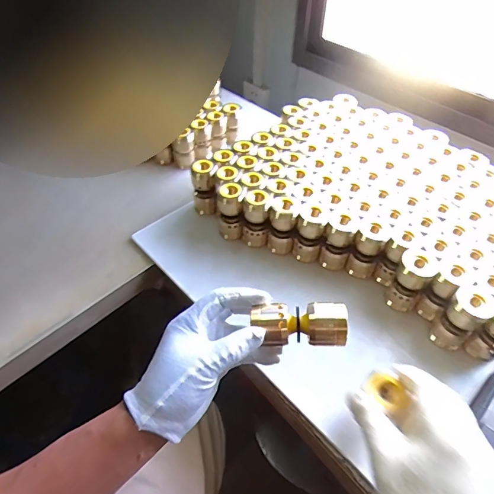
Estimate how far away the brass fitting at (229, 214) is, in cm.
59.2
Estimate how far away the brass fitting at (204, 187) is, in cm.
62.6
